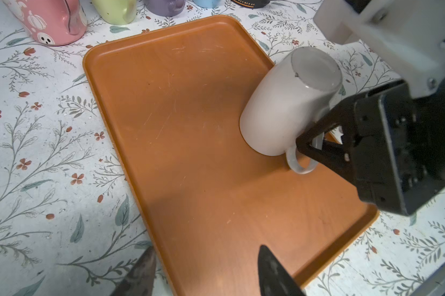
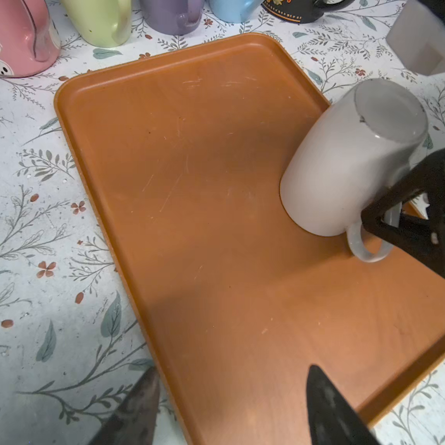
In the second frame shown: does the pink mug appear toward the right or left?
left
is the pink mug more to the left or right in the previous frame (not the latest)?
left
